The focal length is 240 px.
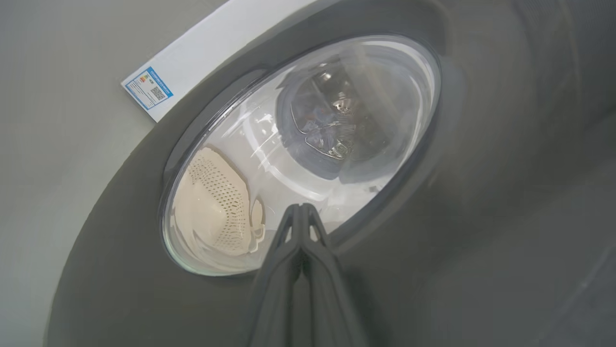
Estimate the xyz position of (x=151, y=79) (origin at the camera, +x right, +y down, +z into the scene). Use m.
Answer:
(-0.340, -0.194, 0.510)

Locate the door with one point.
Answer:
(433, 217)

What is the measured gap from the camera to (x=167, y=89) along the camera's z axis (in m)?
0.520

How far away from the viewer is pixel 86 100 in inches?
18.76

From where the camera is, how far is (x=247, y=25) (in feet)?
1.268

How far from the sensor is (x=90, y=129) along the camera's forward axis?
47.3cm

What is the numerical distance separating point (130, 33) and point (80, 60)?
150 mm

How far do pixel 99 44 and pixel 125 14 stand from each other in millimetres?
117

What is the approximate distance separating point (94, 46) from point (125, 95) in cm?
12.0

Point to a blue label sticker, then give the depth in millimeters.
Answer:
(148, 87), 526 millimeters

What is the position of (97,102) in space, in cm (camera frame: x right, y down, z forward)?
(-45.0, -14.3, 49.5)

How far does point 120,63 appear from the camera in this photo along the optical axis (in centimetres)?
55.0

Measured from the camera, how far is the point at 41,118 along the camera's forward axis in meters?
0.406

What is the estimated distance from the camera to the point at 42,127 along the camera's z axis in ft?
1.330

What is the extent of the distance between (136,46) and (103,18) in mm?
88

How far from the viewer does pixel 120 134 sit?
0.520m
